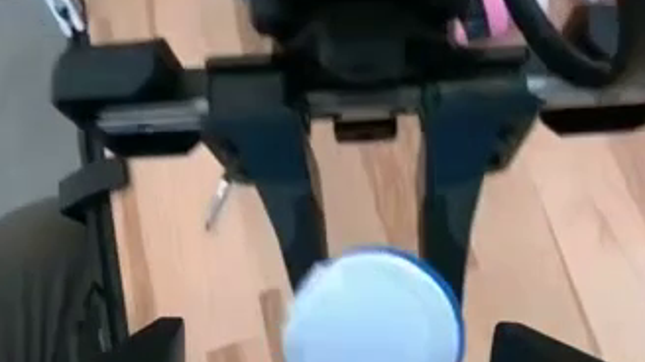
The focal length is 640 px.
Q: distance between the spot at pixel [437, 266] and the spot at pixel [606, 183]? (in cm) roughly 22.3 centimetres
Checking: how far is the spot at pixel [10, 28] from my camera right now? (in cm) roughly 178.2 centimetres
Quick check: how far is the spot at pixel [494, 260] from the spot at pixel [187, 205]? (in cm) roughly 20.6 centimetres
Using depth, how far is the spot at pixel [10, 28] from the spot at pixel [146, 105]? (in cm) roughly 184.1 centimetres
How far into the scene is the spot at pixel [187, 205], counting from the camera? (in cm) roughly 44.0 centimetres
